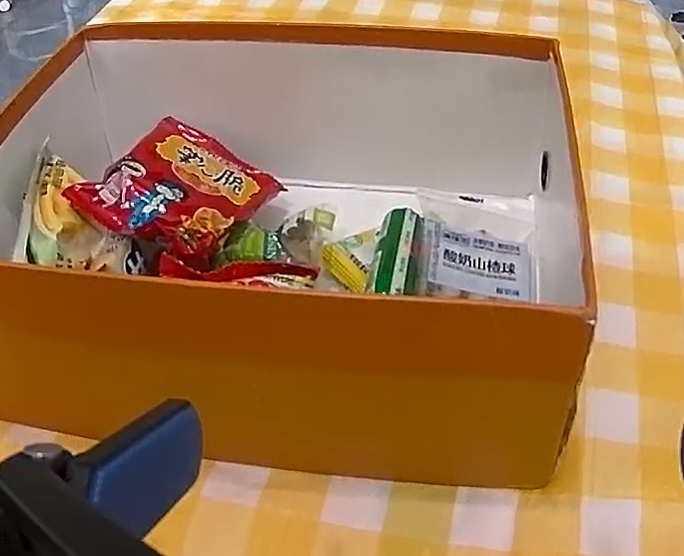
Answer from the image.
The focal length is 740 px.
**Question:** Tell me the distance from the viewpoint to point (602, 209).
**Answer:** ~45.8 cm

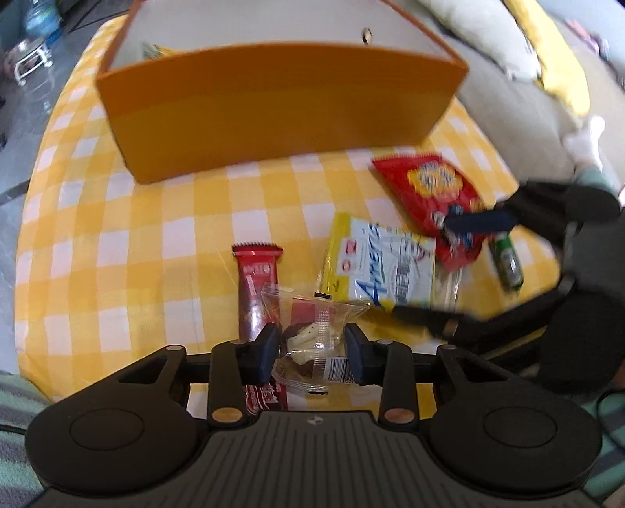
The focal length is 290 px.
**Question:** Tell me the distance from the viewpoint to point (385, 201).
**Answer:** ~25.5 cm

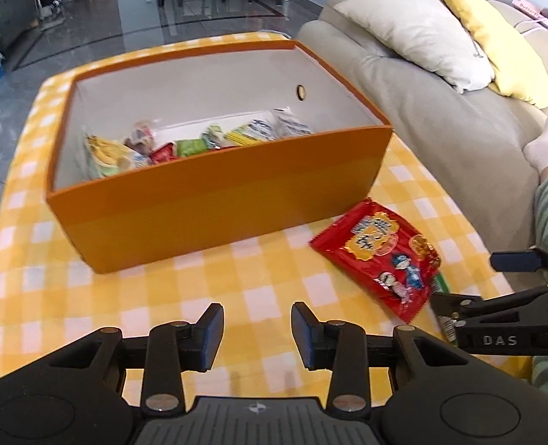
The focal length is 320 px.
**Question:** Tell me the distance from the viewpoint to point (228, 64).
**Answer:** ~37.5 cm

